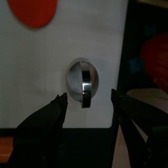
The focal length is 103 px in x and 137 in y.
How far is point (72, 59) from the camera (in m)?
0.209
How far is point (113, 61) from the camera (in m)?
0.222
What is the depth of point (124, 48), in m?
0.219
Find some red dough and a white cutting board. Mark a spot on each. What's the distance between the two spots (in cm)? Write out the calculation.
Red dough: at (33, 10), depth ≈ 18.0 cm
White cutting board: at (39, 73), depth ≈ 20.6 cm
Offset in the image plane ≈ 8.1 cm
Depth offset = 20.6 - 18.0 = 2.6 cm
Total distance = sqrt(offset in the image plane^2 + depth offset^2) = sqrt(8.1^2 + 2.6^2) = 8.5 cm
